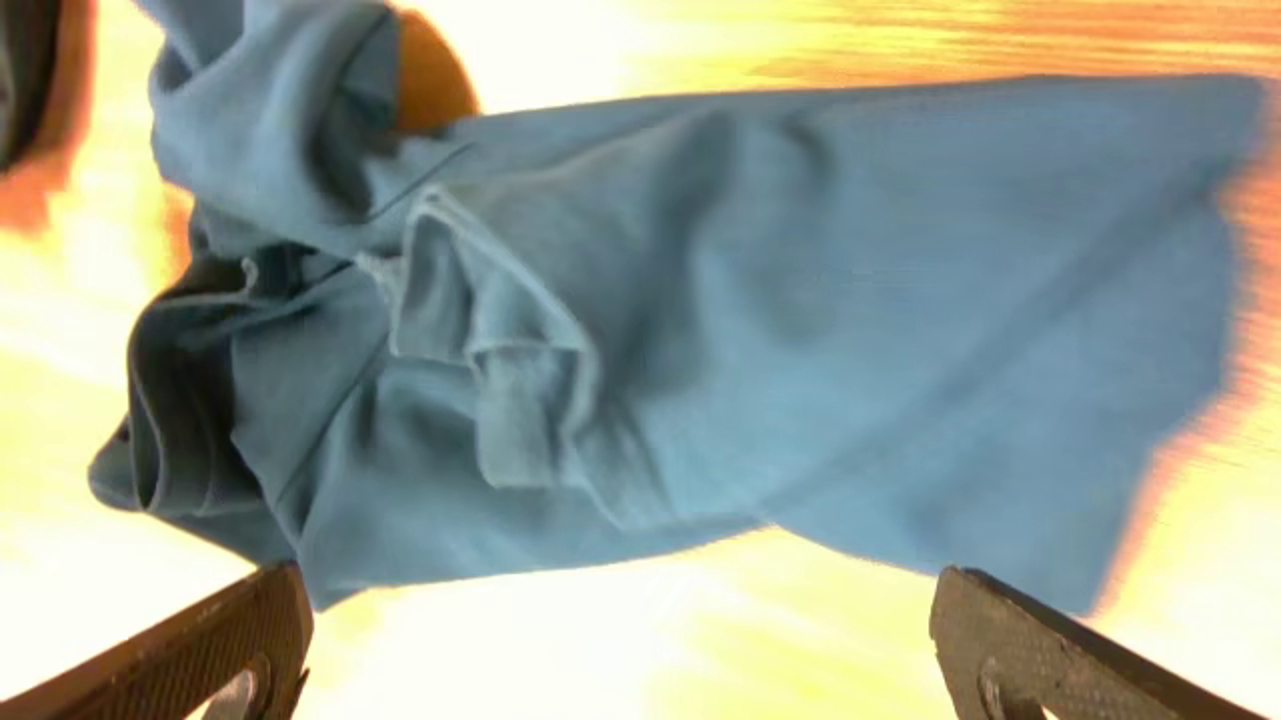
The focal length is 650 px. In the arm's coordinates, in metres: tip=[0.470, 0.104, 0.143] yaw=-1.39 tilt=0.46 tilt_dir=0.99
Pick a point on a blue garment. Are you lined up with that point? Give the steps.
Blue garment: pixel (891, 229)
Going straight down, the gripper lands at: (764, 426)
Offset right in the picture: about 0.035 m
Offset up in the picture: about 0.063 m
Picture right, in the arm's axes = (cos(yaw), sin(yaw)) = (cos(-1.39), sin(-1.39)) = (0.180, -0.984)
Picture up, in the arm's axes = (-sin(yaw), cos(yaw)) = (0.984, 0.180)
Move = offset right * picture right + offset up * picture up = 0.035 * (0.180, -0.984) + 0.063 * (0.984, 0.180) = (0.068, -0.023) m
Goal = tip + move = (0.470, 0.104) + (0.068, -0.023) = (0.538, 0.081) m
Length of the move = sqrt(0.068^2 + (-0.023)^2) = 0.072 m
Lined up (within 0.02 m)? 0.072 >= 0.02, so no
